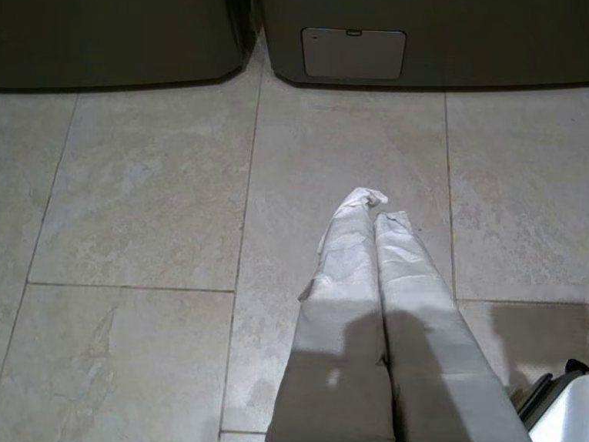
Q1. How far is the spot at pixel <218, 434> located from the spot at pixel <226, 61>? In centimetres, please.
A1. They're about 65.1 centimetres apart.

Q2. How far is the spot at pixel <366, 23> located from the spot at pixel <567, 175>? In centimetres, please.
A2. They're about 43.9 centimetres apart.

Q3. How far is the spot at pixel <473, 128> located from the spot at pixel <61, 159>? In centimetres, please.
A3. They're about 76.8 centimetres apart.

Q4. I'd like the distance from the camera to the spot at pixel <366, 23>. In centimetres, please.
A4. Maybe 81.4 centimetres.

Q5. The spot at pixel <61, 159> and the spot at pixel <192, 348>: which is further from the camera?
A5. The spot at pixel <61, 159> lies farther out.

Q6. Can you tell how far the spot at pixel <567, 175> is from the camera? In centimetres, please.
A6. It's roughly 86.7 centimetres from the lens.

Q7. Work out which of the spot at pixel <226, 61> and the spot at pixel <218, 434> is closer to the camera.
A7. The spot at pixel <218, 434>.

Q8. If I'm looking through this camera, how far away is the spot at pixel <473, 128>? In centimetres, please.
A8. About 92.1 centimetres from the camera.

